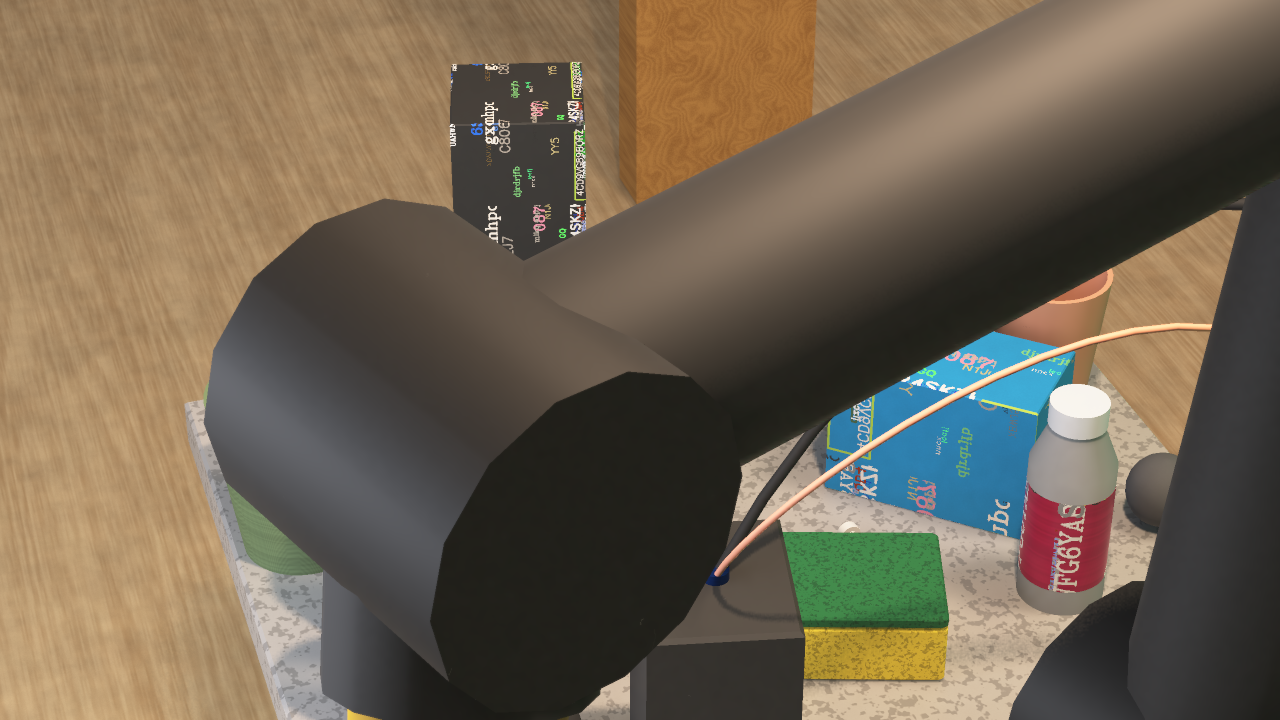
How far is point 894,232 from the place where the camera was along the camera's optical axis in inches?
29.92

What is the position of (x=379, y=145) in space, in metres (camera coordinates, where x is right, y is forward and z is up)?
(-0.302, 3.113, 0.248)

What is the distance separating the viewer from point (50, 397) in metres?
2.68

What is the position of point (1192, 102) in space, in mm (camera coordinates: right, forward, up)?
(161, 785, 75)

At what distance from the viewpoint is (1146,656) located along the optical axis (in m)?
0.97

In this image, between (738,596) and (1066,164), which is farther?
(738,596)

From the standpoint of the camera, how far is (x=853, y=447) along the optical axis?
4.742 feet

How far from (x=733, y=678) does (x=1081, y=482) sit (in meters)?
0.26

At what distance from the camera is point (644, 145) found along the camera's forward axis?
295.7 cm

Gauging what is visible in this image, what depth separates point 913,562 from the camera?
4.424ft

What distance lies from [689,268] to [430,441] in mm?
95

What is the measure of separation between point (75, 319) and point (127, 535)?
1.269 ft

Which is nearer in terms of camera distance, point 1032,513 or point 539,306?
point 539,306

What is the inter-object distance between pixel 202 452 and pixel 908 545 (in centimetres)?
40.5

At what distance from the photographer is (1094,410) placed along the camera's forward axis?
132.3 cm

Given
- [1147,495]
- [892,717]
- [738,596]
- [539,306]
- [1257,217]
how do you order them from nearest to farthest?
1. [539,306]
2. [1257,217]
3. [738,596]
4. [892,717]
5. [1147,495]

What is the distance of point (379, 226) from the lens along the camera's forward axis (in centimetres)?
76.9
